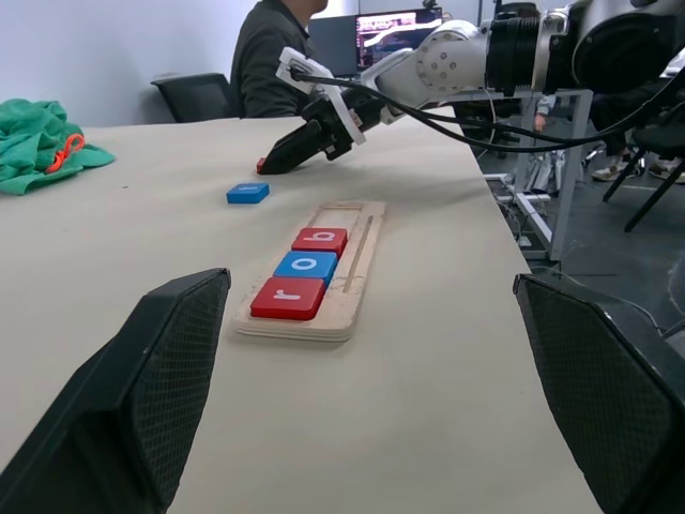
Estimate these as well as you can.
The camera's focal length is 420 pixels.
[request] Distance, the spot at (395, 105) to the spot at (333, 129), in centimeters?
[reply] 6.4cm
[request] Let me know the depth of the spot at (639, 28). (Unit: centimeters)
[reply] 25.7cm
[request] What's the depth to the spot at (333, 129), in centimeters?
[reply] 40.1cm
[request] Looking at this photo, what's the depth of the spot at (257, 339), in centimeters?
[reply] 19.1cm
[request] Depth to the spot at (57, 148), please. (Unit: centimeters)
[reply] 50.3cm
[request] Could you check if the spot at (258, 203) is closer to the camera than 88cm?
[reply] yes
